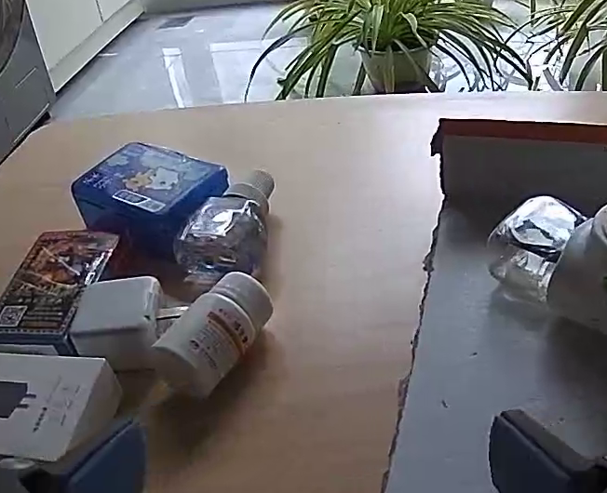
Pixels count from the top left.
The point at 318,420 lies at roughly 27.7 centimeters from the camera.
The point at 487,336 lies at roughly 29.6 centimeters from the camera.
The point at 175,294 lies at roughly 35.5 centimeters from the camera.
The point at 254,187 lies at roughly 37.6 centimeters from the camera.
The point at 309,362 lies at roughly 30.5 centimeters from the camera.
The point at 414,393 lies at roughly 27.9 centimeters from the camera.
